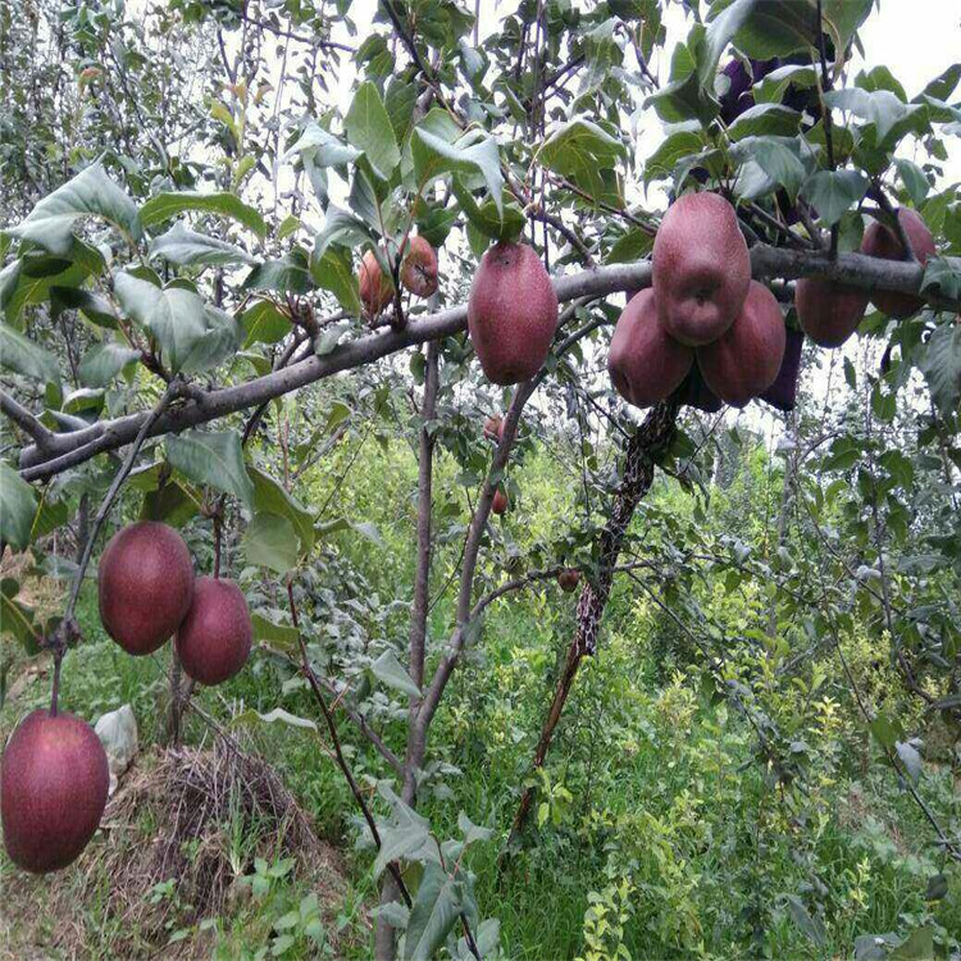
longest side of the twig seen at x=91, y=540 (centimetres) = 20
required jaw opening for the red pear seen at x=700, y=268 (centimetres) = 6
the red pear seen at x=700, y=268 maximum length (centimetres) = 10
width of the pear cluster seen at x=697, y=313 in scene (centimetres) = 11
